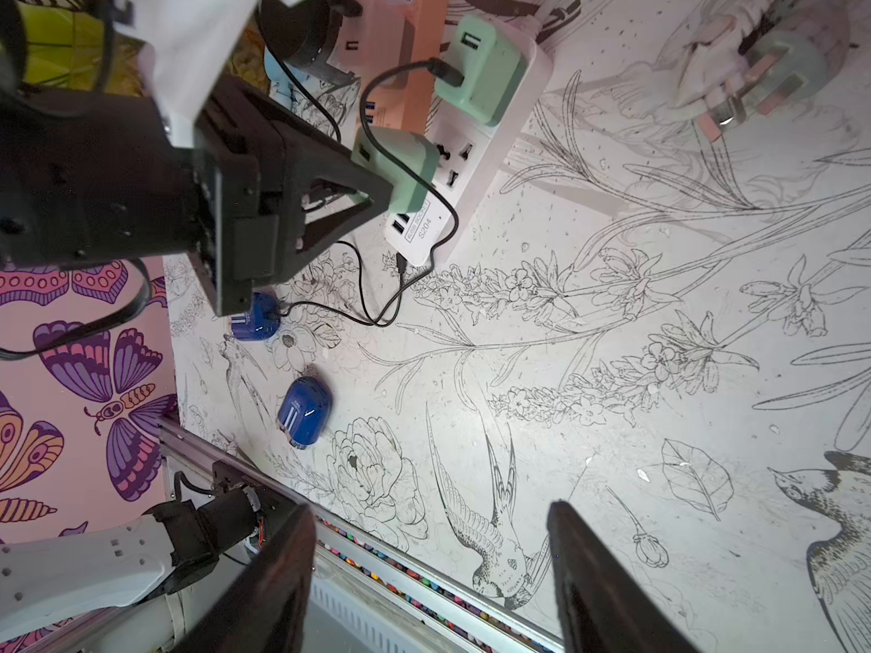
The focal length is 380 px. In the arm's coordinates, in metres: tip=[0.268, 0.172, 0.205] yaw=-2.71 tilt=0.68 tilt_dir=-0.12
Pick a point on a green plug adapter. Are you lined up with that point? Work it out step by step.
Green plug adapter: pixel (482, 53)
Going straight down, the gripper lands at: (598, 361)
Error right in the picture ~ -0.050 m
Error up in the picture ~ 0.163 m
Picture right, in the arm's axes = (cos(yaw), sin(yaw)) = (cos(-2.71), sin(-2.71)) = (-0.908, -0.418)
Picture up, in the arm's axes = (-sin(yaw), cos(yaw)) = (0.418, -0.908)
Move = error right * picture right + error up * picture up = -0.050 * (-0.908, -0.418) + 0.163 * (0.418, -0.908) = (0.114, -0.127) m
Target = tip + move = (0.268, 0.172) + (0.114, -0.127) = (0.382, 0.045) m
Length of the move = sqrt(0.114**2 + (-0.127)**2) = 0.171 m
Lined up (within 0.02 m)? 0.171 >= 0.02, so no
